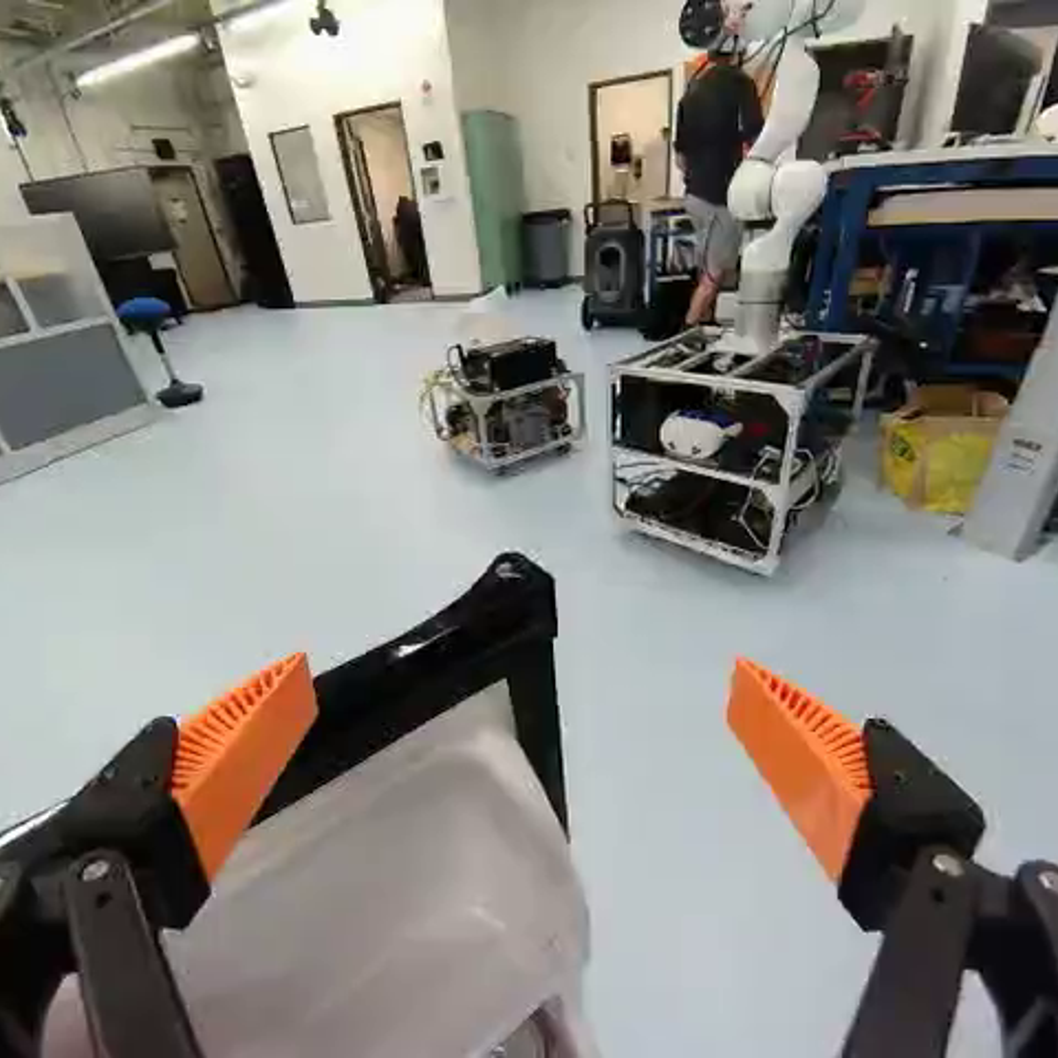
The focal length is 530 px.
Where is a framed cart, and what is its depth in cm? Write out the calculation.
Location: (739, 501)
Edges: (740, 564), (743, 362)
Apparent size = sqrt((743 - 740)^2 + (564 - 362)^2) = 202 px
Physical size: about 54.3 cm
Distance from the camera = focal length * physical size / apparent size = 530 * 54.3 / 202 = 142.5 cm
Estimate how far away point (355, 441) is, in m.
2.75
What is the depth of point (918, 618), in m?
1.31
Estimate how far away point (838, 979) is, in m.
0.72
